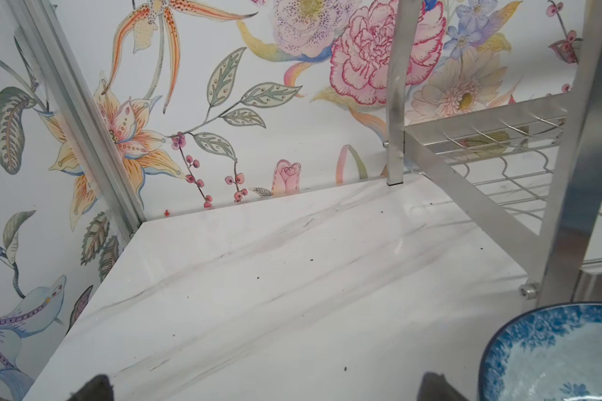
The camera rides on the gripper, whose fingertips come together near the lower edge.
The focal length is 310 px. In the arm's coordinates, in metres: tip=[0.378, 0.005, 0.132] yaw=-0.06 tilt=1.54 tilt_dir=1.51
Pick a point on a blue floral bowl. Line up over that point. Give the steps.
Blue floral bowl: at (598, 376)
Spot straight below the gripper: below the picture
Error right in the picture ≈ 0.159 m
Error up in the picture ≈ 0.042 m
Picture right, in the arm's axes = (cos(yaw), sin(yaw)) = (cos(-0.06), sin(-0.06)) = (0.998, -0.060)
Picture up, in the arm's axes = (-sin(yaw), cos(yaw)) = (0.060, 0.998)
Move = error right × picture right + error up × picture up = 0.159 × (0.998, -0.060) + 0.042 × (0.060, 0.998) = (0.161, 0.032) m
New position = tip + move = (0.378, 0.005) + (0.161, 0.032) = (0.539, 0.037) m
Distance to move = √(0.161² + 0.032²) = 0.164 m
Already lined up (within 0.02 m)? 0.164 ≥ 0.02, so no
